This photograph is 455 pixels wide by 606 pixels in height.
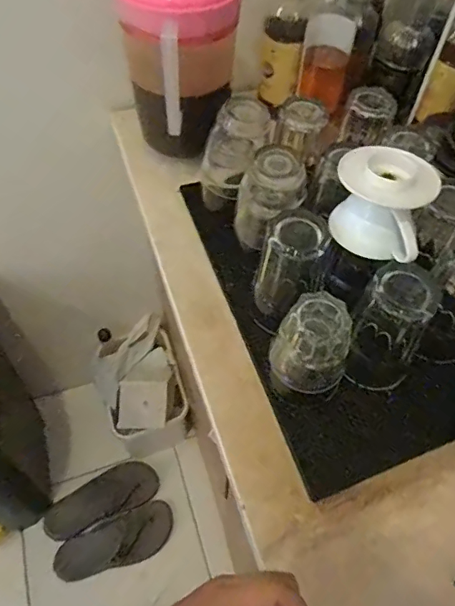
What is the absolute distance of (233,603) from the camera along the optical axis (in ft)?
1.105

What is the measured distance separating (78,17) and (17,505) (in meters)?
1.163

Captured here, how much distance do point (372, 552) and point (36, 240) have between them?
1.070m

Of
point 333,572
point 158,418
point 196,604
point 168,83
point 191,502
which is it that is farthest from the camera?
point 191,502

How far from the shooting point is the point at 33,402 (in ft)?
4.553

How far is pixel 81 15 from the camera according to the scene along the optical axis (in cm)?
49.7

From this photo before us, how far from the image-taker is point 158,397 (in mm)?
1169

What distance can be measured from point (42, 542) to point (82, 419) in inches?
11.26

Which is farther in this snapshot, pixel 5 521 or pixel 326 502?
pixel 5 521

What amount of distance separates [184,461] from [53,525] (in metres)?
0.335

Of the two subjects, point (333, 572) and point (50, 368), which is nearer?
point (333, 572)

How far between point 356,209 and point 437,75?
356mm

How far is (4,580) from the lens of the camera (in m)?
1.218

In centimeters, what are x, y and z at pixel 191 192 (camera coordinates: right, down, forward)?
(-5.0, -16.0, 69.4)

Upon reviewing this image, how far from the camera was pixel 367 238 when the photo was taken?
1.581 feet

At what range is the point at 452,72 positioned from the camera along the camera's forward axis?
0.674 meters

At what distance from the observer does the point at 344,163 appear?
0.472 metres

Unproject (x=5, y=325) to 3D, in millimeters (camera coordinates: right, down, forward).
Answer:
(-580, 54, 1344)

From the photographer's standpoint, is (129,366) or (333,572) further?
(129,366)

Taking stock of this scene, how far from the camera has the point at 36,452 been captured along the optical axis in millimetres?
1348

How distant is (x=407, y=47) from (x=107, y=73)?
0.400 metres

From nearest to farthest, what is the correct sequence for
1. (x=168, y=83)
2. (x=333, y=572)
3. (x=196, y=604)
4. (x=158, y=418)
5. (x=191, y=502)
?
(x=196, y=604) < (x=333, y=572) < (x=168, y=83) < (x=158, y=418) < (x=191, y=502)

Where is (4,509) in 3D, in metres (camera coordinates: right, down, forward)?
(-0.531, 0.490, 1.271)
